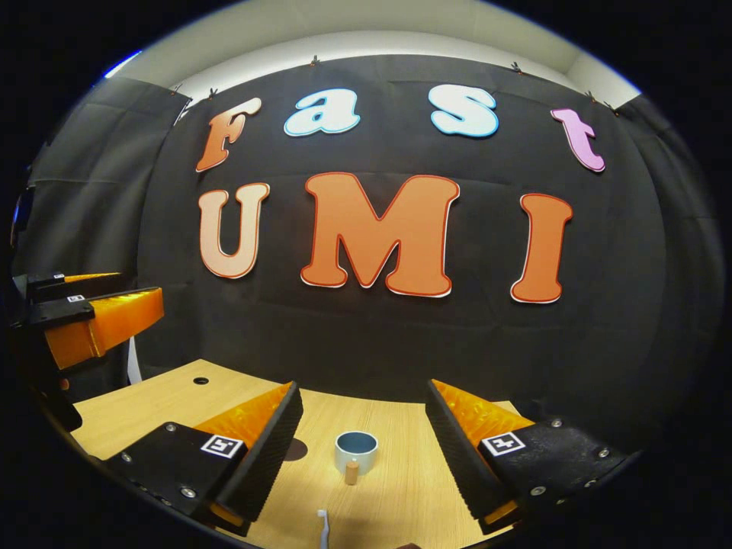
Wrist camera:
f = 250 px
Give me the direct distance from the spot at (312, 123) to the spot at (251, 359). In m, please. ~0.854 m
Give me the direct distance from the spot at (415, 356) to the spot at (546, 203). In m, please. ~0.565 m
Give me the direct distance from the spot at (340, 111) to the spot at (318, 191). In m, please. ~0.303 m
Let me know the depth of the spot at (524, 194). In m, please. ~0.489 m
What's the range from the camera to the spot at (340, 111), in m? ~0.564 m
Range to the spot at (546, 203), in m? ~0.475 m
